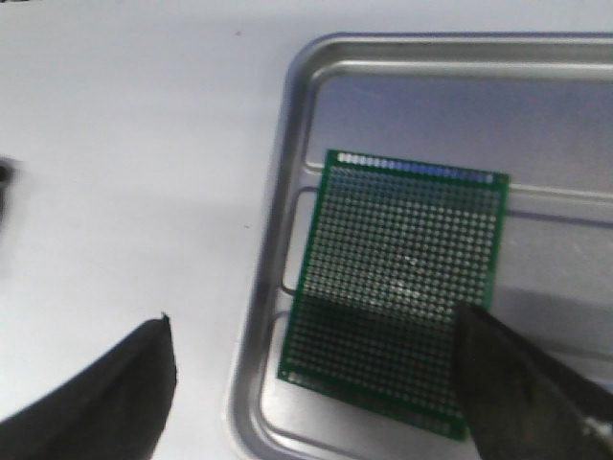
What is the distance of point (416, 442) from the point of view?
0.141 meters

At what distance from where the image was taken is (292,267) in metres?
0.165

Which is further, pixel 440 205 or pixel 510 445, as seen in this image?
pixel 440 205

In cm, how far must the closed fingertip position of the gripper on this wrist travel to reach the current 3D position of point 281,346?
4.6

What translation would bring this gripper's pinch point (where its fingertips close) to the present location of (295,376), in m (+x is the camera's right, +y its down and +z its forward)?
(-0.006, 0.019, 0.038)

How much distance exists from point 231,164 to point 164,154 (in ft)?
0.101

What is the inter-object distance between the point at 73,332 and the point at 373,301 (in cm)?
12.0

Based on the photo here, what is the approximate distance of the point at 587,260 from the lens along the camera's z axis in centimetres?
13.9

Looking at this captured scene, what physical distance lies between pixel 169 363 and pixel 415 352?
7.4 centimetres

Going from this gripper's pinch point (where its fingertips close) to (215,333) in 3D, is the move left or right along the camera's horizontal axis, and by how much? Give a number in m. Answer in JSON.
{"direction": "left", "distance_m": 0.035}

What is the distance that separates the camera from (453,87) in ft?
0.531

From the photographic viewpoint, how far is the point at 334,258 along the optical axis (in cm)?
16.0

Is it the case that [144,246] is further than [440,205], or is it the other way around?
[144,246]

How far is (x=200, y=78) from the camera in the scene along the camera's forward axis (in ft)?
0.646

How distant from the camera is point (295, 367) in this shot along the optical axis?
0.155 meters

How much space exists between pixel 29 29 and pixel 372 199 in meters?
0.194

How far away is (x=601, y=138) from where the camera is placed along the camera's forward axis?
145 millimetres

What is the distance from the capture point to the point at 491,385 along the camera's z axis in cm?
9.4

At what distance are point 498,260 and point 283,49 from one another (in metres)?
0.113

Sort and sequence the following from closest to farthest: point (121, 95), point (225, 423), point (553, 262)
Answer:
point (553, 262), point (225, 423), point (121, 95)

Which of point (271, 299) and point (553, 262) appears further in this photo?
point (271, 299)

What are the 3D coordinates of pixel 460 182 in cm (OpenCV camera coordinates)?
(5.1, -1.2, 15.3)

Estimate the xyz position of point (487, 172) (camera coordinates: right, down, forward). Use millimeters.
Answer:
(59, -15, 152)

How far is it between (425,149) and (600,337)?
7.5 centimetres

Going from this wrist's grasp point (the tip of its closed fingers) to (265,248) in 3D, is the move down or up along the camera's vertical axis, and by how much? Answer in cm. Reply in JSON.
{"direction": "up", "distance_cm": 2.2}

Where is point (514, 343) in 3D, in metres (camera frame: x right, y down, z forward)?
(0.041, 0.024, 0.093)

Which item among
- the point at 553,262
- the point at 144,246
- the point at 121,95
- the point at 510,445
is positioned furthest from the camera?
the point at 121,95
